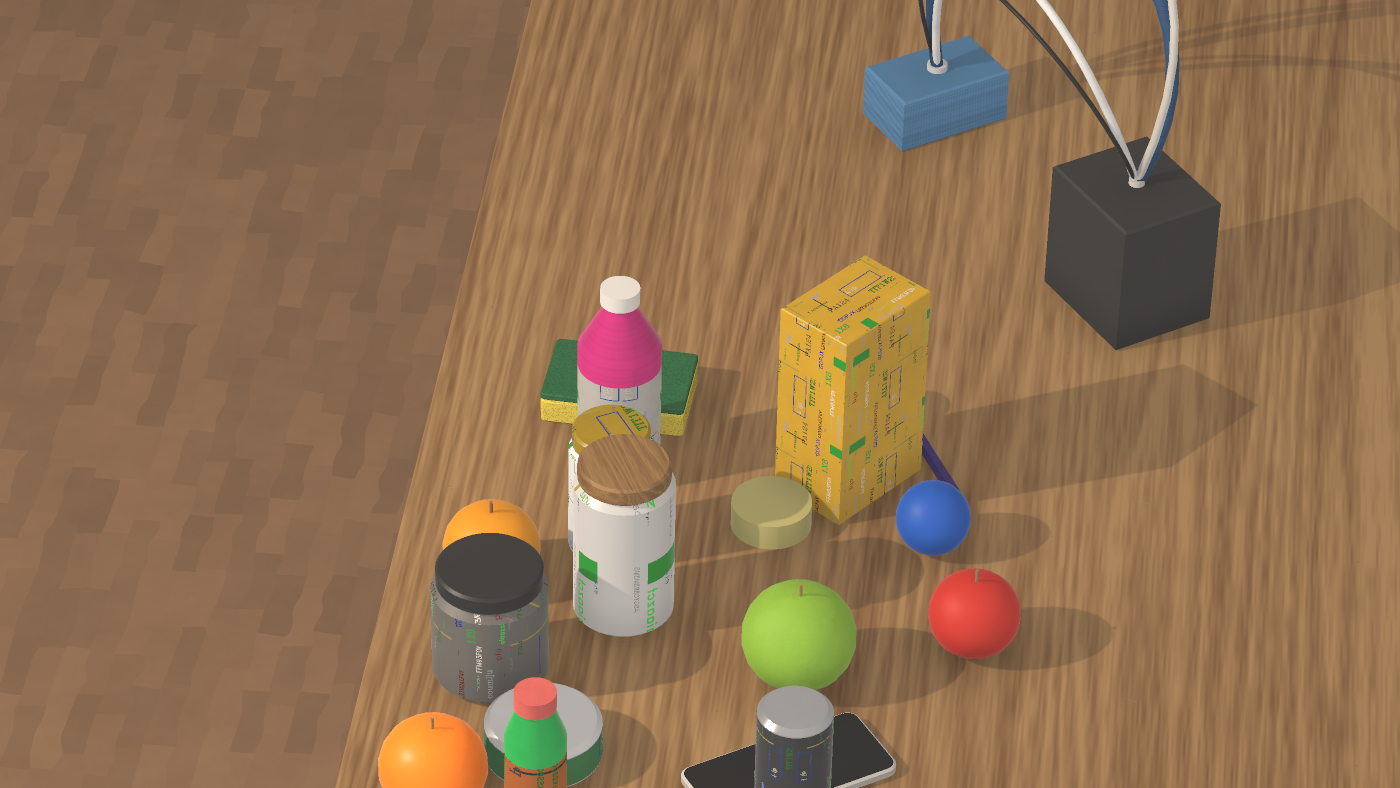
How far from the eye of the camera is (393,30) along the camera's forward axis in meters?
5.711

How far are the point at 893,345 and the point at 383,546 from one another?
135.3cm

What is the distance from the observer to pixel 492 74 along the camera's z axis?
564.4cm

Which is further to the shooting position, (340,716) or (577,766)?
(340,716)

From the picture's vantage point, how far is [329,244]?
17.655 feet

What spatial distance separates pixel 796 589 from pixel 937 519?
16.5 cm

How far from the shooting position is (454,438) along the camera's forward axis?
12.644 ft

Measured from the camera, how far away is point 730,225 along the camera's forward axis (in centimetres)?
408.2

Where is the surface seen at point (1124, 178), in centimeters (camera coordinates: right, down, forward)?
(33.6, -17.1, 394.2)

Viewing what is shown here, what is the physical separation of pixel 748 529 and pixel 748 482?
4.8 centimetres

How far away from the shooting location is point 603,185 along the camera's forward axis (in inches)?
162.34

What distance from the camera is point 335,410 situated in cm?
515.2

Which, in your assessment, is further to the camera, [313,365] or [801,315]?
[313,365]

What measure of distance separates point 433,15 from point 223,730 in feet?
4.091

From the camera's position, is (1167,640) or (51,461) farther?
(51,461)

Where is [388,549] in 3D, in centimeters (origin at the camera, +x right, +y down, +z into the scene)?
(-31.1, 15.5, 497.6)

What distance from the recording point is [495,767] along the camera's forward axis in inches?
139.37
